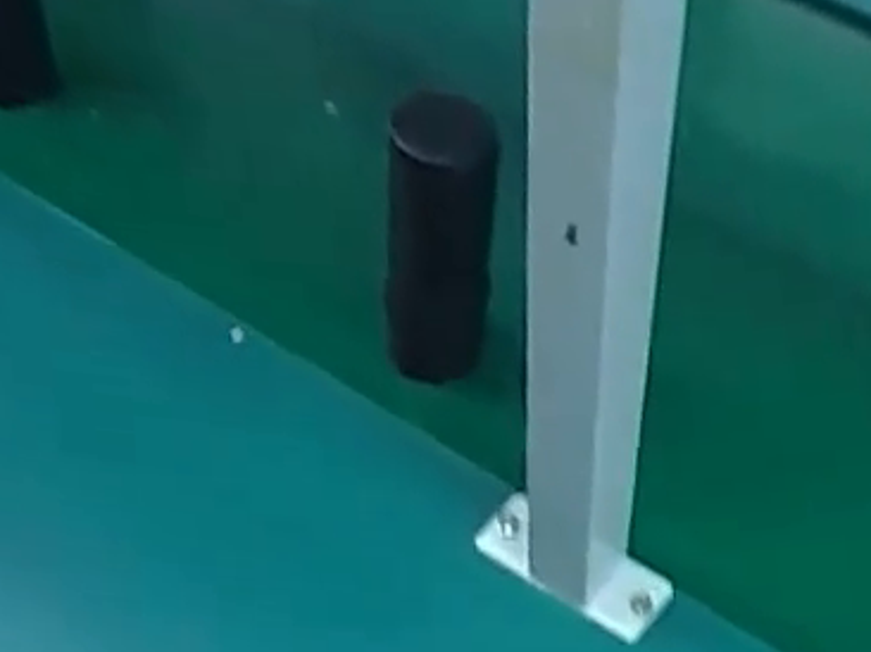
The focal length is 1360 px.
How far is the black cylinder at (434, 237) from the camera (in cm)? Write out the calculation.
Edges: (445, 92), (436, 385)
Actual size ≈ 15.4 cm
Apparent size = √((445 - 436)² + (385 - 92)²) = 293 px
Distance from the camera = focal length × actual size / apparent size = 1360 × 15.4 / 293 = 71.5 cm
